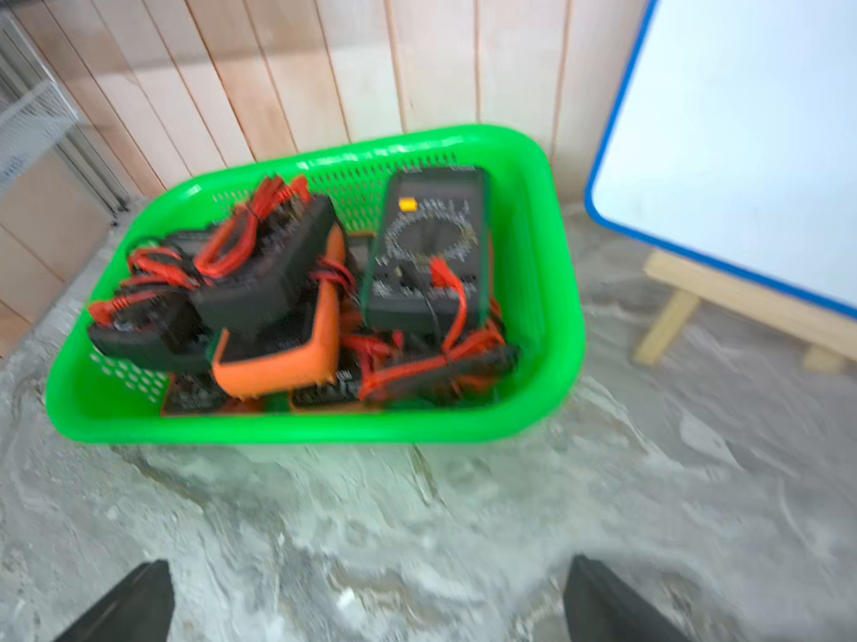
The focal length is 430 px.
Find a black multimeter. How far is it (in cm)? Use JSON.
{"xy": [432, 223], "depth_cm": 31.5}
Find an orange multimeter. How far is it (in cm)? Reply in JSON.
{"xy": [284, 358], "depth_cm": 27.0}
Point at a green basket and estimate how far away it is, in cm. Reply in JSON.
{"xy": [106, 398], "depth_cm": 32.9}
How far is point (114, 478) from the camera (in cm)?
38.9
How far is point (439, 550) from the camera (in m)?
0.289
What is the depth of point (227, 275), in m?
0.263
